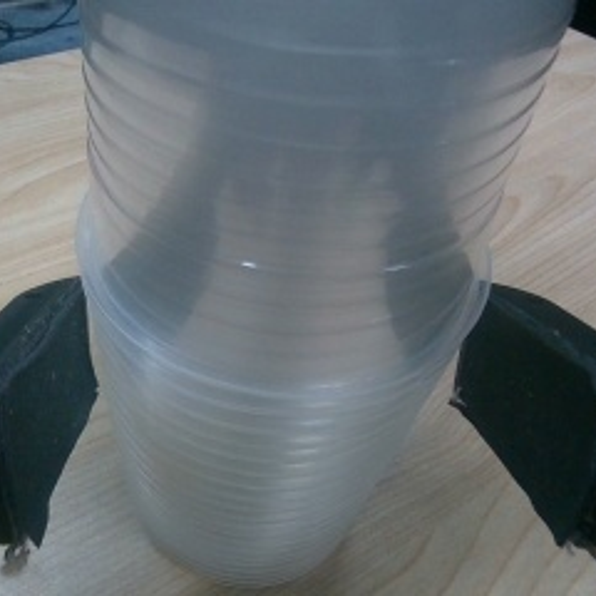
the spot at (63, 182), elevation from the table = 0in
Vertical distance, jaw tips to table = 3in
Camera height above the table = 6in
